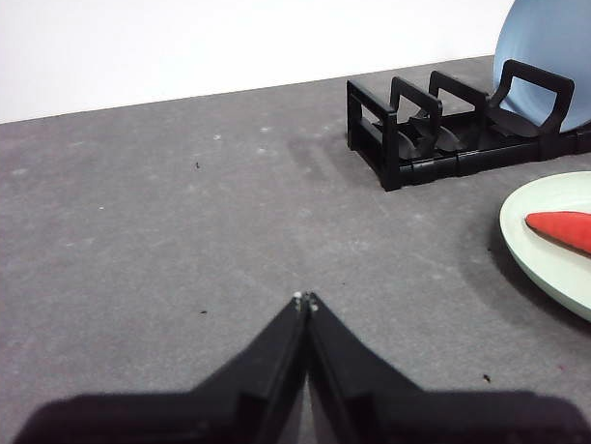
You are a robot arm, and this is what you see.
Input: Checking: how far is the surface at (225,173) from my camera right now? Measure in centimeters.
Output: It's 48.2 cm away.
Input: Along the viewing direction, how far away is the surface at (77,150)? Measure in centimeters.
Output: Roughly 56.9 cm from the viewpoint.
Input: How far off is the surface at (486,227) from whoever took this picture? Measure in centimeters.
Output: 36.0 cm or so.
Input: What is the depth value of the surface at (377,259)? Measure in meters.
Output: Around 0.338 m.
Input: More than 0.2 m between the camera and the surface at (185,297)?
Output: Yep
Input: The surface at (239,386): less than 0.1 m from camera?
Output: Yep
